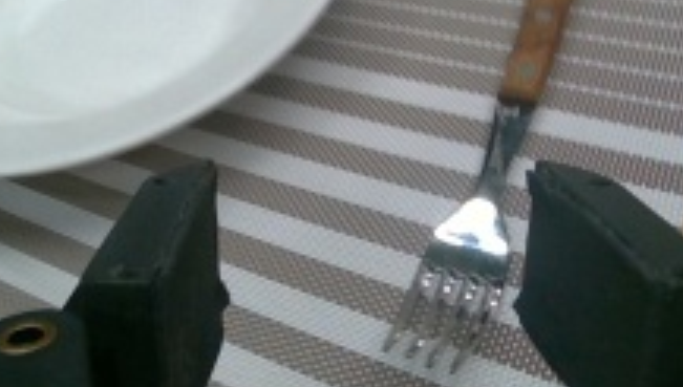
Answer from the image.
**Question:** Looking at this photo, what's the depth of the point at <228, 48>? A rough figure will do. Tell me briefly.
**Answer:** About 23 cm from the camera.

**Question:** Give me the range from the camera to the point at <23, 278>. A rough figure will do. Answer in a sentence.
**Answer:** It's roughly 22 cm from the lens.

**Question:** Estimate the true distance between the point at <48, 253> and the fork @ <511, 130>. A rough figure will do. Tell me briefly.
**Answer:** Close to 16 cm.

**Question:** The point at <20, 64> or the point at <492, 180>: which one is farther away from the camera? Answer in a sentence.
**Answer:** It's the point at <20, 64>.

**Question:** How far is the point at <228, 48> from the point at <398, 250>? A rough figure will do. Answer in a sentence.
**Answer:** I'd say 9 cm.

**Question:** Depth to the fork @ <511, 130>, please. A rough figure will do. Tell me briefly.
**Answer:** Looks like 22 cm.

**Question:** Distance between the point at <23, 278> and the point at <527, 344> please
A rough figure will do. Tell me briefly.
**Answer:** roughly 16 cm

